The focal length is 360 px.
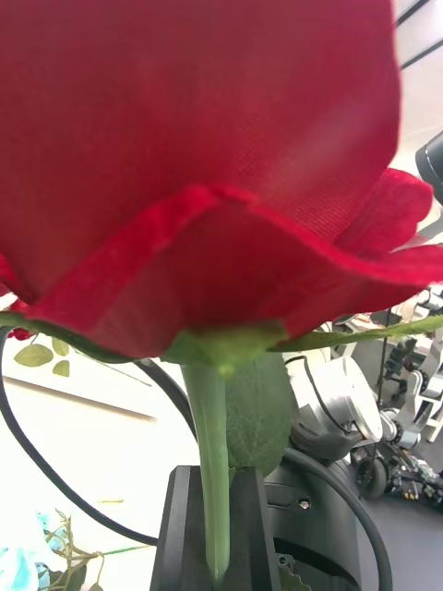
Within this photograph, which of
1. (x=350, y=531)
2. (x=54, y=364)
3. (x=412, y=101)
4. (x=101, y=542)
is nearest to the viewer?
(x=350, y=531)

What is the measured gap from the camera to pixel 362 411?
246mm

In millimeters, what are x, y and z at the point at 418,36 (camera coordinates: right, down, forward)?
(1512, -1972, 2721)

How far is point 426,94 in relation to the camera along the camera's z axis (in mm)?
3165

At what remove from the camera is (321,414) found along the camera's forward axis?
0.24 metres

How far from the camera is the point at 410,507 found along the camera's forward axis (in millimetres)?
1974

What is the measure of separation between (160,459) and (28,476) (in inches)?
7.59

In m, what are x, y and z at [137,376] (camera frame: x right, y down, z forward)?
(-0.176, 0.175, 0.784)

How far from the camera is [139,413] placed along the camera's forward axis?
0.67 meters

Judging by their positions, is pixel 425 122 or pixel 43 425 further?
pixel 425 122

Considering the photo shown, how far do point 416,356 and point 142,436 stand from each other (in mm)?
2040

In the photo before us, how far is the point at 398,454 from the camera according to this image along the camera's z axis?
206.8cm

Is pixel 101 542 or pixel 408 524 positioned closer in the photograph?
pixel 101 542

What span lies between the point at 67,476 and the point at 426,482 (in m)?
2.21

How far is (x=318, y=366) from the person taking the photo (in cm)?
27.5

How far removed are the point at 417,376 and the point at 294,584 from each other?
225.3 centimetres

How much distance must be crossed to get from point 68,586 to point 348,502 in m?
0.30

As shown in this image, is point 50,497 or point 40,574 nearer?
point 40,574

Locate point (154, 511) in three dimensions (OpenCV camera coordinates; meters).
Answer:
(-0.087, 0.290, 0.482)

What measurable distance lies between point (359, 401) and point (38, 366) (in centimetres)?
57.3

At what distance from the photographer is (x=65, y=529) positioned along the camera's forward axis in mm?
406

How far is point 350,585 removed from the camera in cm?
17.1

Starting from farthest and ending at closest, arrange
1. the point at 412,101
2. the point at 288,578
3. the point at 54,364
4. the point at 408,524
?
the point at 412,101 → the point at 408,524 → the point at 54,364 → the point at 288,578
